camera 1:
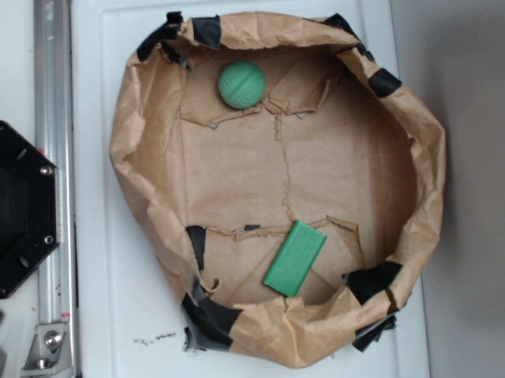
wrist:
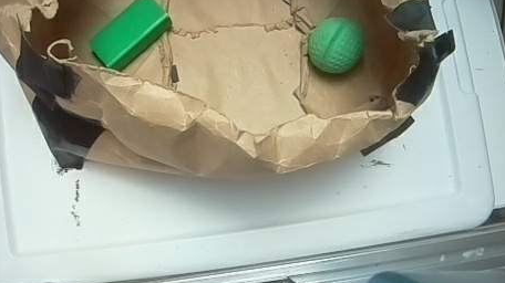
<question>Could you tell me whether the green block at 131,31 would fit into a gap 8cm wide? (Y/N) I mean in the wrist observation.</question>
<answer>Y.</answer>
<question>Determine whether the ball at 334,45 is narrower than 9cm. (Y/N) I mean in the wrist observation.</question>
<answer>Y.</answer>
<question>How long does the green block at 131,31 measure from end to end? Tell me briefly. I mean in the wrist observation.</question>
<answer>The longest visible dimension of the green block at 131,31 is 6.3cm.</answer>
